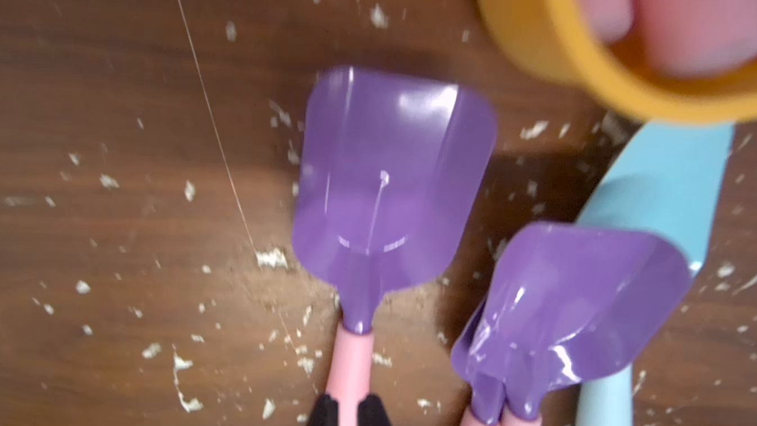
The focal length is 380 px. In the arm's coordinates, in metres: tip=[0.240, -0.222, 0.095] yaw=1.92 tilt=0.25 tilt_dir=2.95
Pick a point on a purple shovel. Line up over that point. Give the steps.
Purple shovel: pixel (391, 182)
Where the gripper would land: (341, 388)
Gap right in the picture ≈ 0.031 m
Gap up in the picture ≈ 0.029 m
Picture right, in the arm's axes = (cos(yaw), sin(yaw)) = (cos(1.92), sin(1.92)) = (-0.342, 0.940)
Picture up, in the arm's axes = (-sin(yaw), cos(yaw)) = (-0.940, -0.342)
Move = gap right × picture right + gap up × picture up = 0.031 × (-0.342, 0.940) + 0.029 × (-0.940, -0.342) = (-0.038, 0.019) m
New position = tip + move = (0.240, -0.222) + (-0.038, 0.019) = (0.202, -0.203) m
Distance to move = √((-0.038)² + 0.019²) = 0.042 m
Already lined up (within 0.02 m)? 0.042 ≥ 0.02, so no
